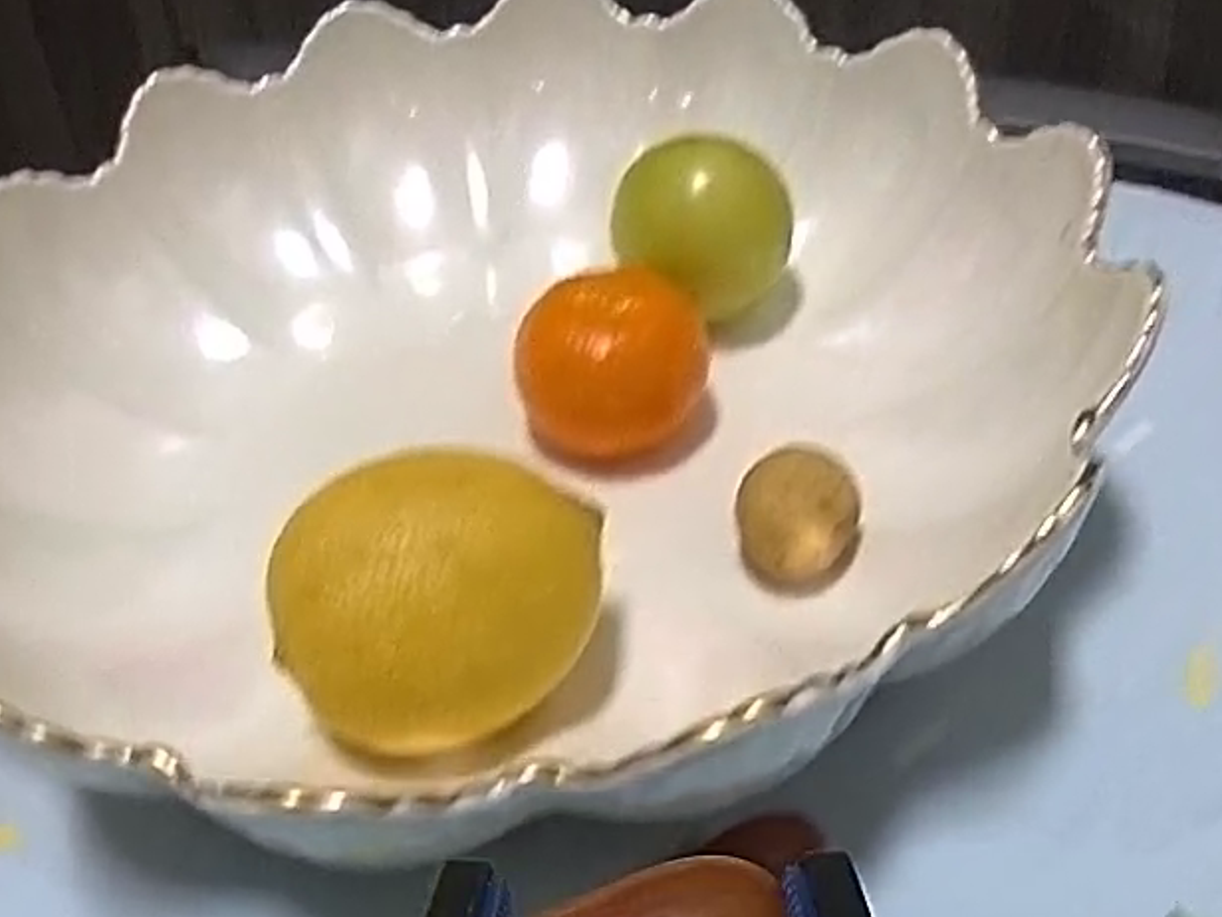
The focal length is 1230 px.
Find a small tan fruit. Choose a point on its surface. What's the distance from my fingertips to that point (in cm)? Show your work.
Where the fingertips would meet: at (651, 911), depth ≈ 12.9 cm
Small tan fruit: at (796, 513), depth ≈ 24.7 cm
Ahead = object depth - fingertip depth = 24.7 - 12.9 = 11.8 cm
Right of the fingertips ≈ 3.0 cm
Down from the fingertips ≈ -4.9 cm
Total distance = √(ahead² + right² + down²) = √(11.8² + 3.0² + (-4.9)²) = 13.1 cm
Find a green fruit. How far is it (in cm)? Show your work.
Position in the image: (697, 223)
Edges: (626, 168), (786, 272)
Size in pixels = √((786 - 626)² + (272 - 168)²) = 191 px
True size ≈ 4.8 cm
Distance = focal length · true size / size in pixels = 1230 · 4.8 / 191 = 30.9 cm
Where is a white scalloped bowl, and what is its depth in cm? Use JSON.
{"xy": [149, 316], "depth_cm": 31.5}
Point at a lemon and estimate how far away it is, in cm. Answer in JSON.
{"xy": [429, 596], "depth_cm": 20.1}
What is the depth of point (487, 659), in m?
0.207
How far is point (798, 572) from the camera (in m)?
0.251
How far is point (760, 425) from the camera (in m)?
0.294
